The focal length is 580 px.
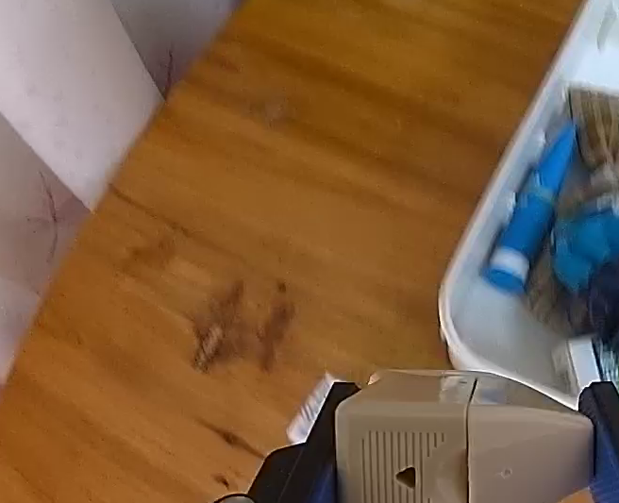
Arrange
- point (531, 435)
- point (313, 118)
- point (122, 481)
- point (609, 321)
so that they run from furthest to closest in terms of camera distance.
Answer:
point (313, 118), point (122, 481), point (609, 321), point (531, 435)

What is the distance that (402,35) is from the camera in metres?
0.335

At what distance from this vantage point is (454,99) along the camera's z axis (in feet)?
1.028

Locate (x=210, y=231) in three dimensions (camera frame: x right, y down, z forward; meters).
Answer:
(-0.053, -0.010, 0.309)

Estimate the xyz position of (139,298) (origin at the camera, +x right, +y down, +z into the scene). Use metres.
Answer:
(-0.092, 0.024, 0.302)

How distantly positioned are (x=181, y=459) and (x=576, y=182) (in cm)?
23.9

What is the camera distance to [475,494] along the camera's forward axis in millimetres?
90

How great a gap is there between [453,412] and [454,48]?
0.283 metres

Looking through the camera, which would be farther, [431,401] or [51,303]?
[51,303]

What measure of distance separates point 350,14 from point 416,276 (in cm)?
17.7

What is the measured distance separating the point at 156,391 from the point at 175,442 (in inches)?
1.08

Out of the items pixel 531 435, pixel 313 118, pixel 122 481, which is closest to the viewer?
pixel 531 435

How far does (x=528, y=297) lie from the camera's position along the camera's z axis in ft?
0.836

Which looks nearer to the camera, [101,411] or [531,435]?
[531,435]

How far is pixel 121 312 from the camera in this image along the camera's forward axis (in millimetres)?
301

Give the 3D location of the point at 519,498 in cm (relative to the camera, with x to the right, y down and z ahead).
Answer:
(3.5, 4.4, 9.1)

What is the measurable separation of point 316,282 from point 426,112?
11.3 cm

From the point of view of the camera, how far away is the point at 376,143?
1.019 ft

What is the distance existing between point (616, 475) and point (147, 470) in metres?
0.244

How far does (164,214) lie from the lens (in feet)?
1.039

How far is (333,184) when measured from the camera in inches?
12.06

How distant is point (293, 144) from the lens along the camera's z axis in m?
0.319

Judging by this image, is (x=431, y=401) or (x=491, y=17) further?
(x=491, y=17)
